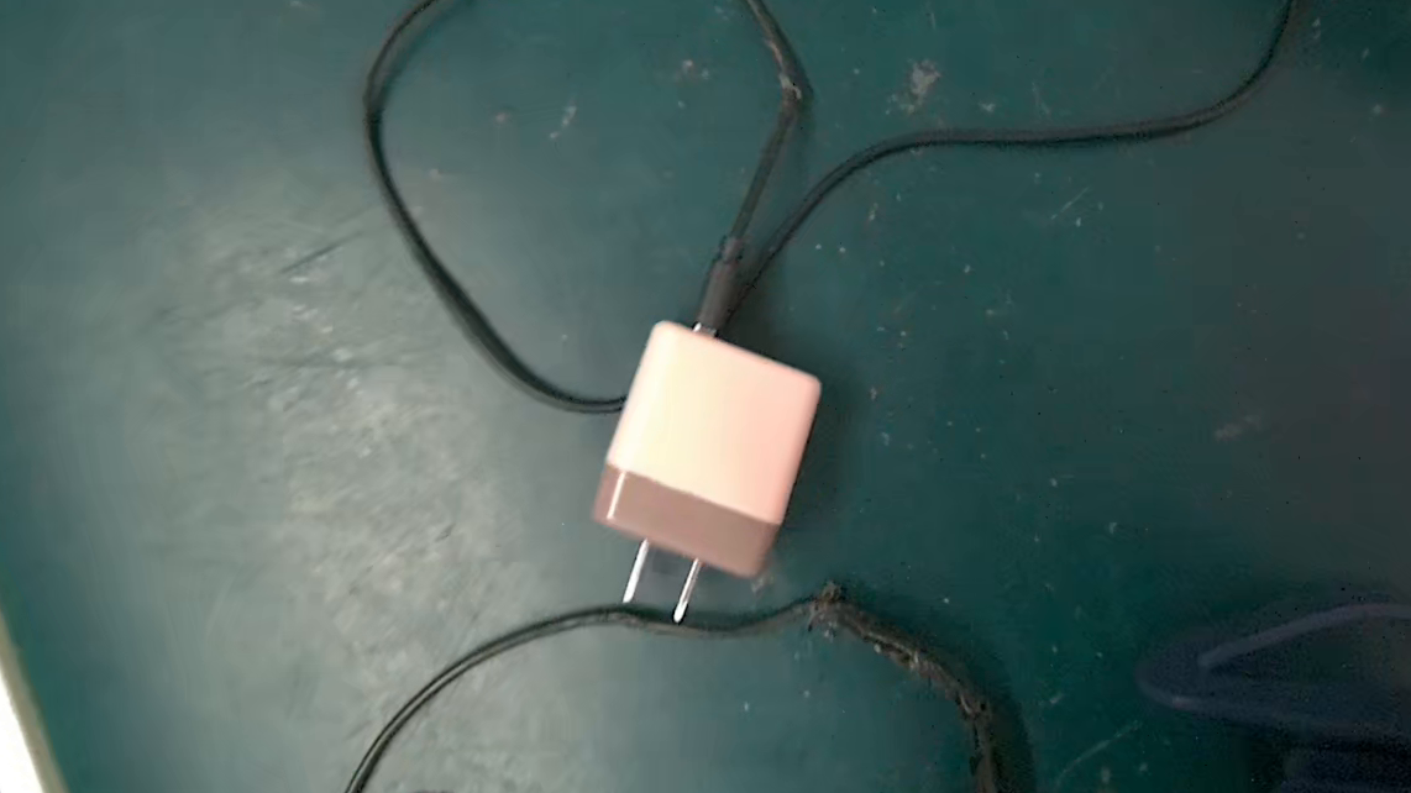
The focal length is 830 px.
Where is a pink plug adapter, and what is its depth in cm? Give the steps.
Position in the image: (722, 411)
Endpoints: (609, 447), (786, 508)
Size in the image = sqrt((786 - 609)^2 + (508 - 447)^2) = 187 px
Real size: about 4.2 cm
Distance = focal length * real size / size in the image = 830 * 4.2 / 187 = 18.6 cm
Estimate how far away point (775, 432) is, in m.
0.189
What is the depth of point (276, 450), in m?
0.212
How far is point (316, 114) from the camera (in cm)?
21.5
